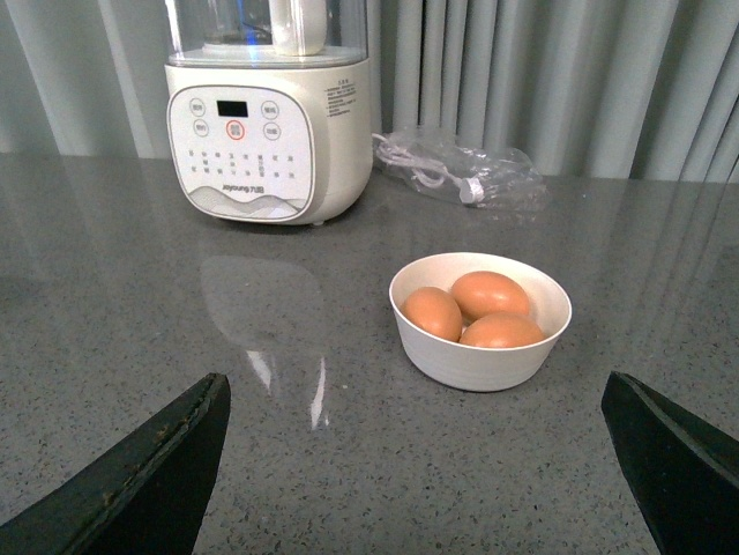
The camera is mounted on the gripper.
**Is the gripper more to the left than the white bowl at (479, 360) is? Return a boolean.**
true

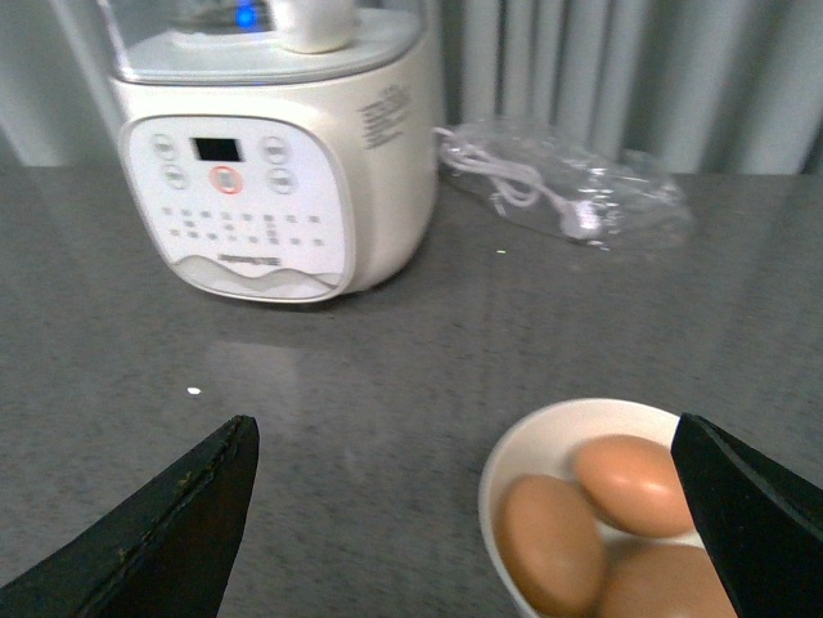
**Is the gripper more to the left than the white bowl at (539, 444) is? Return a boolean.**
true

